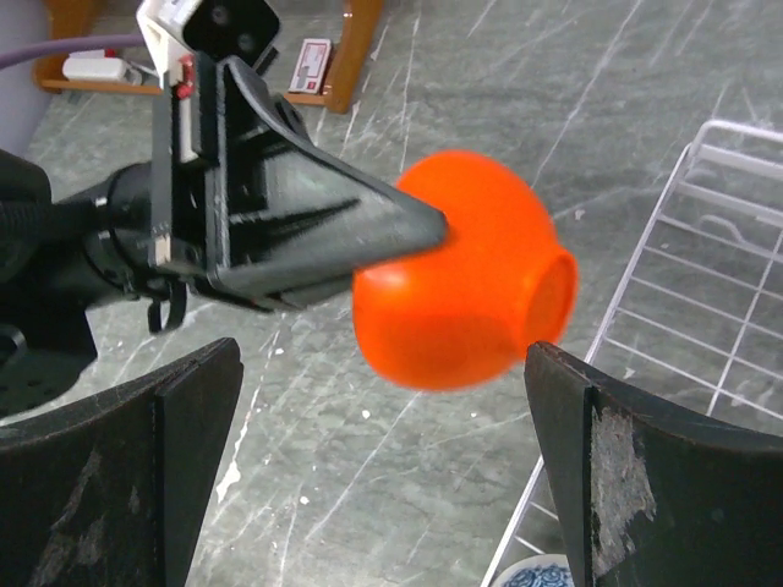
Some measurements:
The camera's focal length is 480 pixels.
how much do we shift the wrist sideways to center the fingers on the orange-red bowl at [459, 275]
24 mm to the right.
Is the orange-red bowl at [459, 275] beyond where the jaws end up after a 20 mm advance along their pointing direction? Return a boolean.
True
